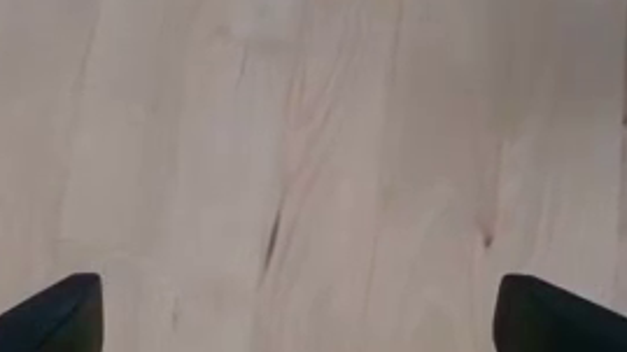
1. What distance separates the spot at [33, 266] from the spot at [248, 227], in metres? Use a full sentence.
Between the spot at [33, 266] and the spot at [248, 227], the distance is 0.100m.
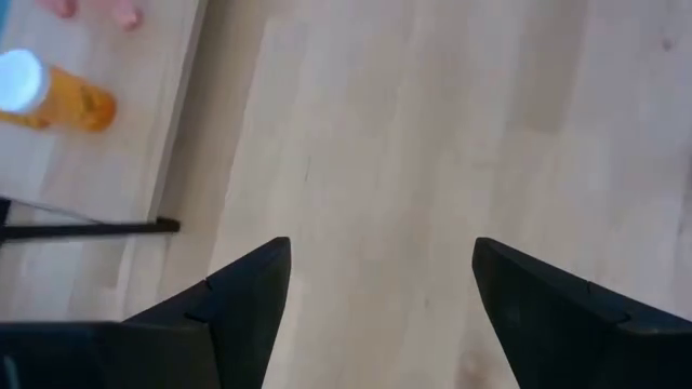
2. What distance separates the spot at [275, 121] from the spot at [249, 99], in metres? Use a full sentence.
Between the spot at [275, 121] and the spot at [249, 99], the distance is 0.035m.
